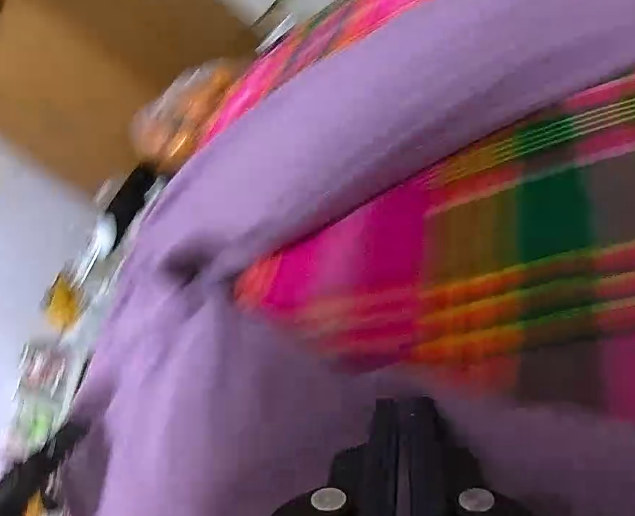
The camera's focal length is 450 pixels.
### How far are the point at (459, 178) and the point at (179, 71) from each other, in inches?
50.8

### How far are the point at (543, 352) and the point at (542, 506) from each other, in inches?
1.6

### How far are the point at (609, 491) and the point at (517, 132) from each other, in inches?
5.3

### What's the distance to the point at (517, 132) from the camera position, in inches?
6.2

### Depth reading at the point at (459, 178), in inches?
6.6

### What distance separates the point at (542, 506) from the camera, in inches?
3.3

### What distance is the point at (179, 71) from the camera at, in inches?
48.7

### Range to the point at (543, 352), in inches?
4.1

